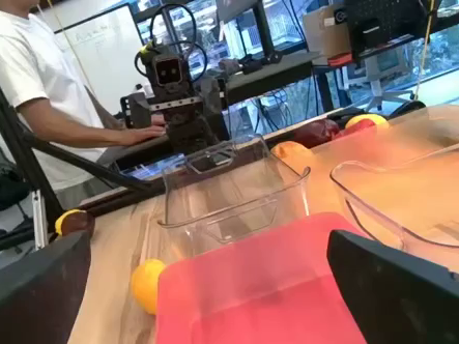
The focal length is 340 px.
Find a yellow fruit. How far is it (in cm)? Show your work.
Location: (147, 273)
Opposite edges: (141, 305), (150, 260)
Apparent size = √((150 - 141)² + (305 - 260)²) = 46 px
True size ≈ 5.0 cm
Depth = focal length · true size / apparent size = 340 · 5.0 / 46 = 37.0 cm
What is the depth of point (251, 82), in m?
1.025
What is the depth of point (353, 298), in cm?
9.4
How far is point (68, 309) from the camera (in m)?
0.090
